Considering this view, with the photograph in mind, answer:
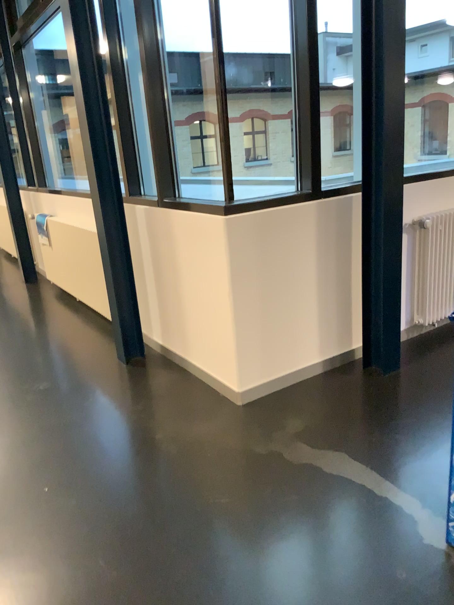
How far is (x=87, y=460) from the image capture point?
2430mm

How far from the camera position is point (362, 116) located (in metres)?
2.67

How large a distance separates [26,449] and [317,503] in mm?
1507

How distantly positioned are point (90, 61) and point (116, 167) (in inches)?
26.2

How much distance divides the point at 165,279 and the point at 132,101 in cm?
121

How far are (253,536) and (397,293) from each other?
174cm

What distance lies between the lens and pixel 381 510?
1.94 m

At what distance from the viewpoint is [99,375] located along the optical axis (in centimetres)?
337

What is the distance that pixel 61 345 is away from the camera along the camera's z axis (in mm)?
3953

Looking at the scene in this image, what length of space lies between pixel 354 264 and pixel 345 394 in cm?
78

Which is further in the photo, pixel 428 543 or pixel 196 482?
pixel 196 482

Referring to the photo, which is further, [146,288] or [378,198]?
[146,288]

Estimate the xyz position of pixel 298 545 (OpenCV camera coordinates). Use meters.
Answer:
(0.26, 0.90, 1.81)

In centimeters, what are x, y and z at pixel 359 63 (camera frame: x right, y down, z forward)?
(70, -123, 265)

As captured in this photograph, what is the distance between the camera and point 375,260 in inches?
114

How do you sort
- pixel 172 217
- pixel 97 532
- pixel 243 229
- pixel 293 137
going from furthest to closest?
pixel 172 217, pixel 293 137, pixel 243 229, pixel 97 532

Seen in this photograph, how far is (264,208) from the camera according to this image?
2643 mm

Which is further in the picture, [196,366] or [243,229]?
[196,366]

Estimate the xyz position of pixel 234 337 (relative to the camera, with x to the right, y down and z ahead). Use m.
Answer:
(0.04, 0.22, 2.68)

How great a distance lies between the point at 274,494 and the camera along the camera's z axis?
209cm

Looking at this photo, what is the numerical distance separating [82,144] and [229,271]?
131cm

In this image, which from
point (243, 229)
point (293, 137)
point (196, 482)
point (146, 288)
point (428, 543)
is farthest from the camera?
point (146, 288)

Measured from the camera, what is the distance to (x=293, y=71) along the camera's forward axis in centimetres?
265
